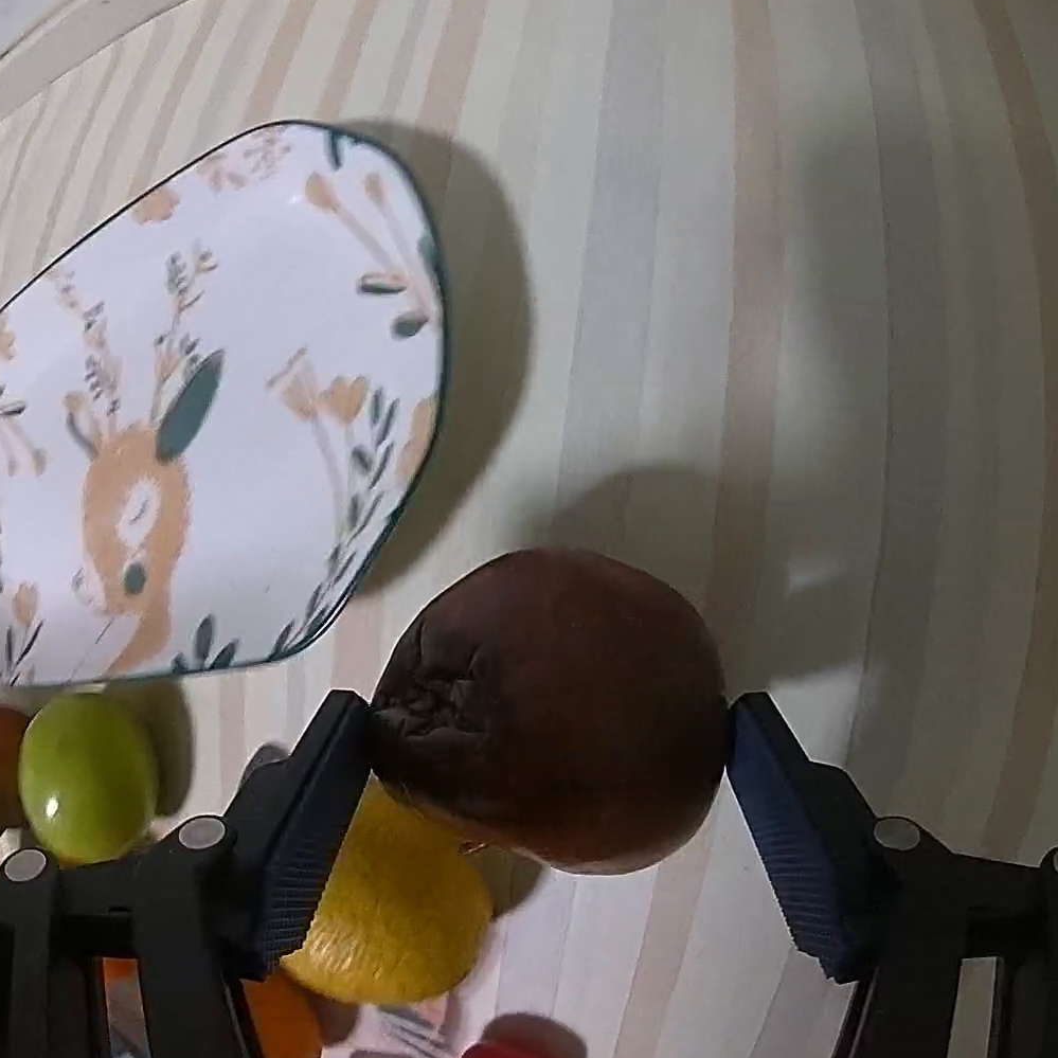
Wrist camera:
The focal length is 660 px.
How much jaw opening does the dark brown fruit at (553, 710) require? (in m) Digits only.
0.059
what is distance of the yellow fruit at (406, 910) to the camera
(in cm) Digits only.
12.3
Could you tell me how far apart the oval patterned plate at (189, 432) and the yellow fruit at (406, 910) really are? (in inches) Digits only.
6.0
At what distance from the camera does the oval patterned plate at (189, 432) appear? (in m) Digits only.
0.184
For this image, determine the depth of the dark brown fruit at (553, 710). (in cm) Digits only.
9.4
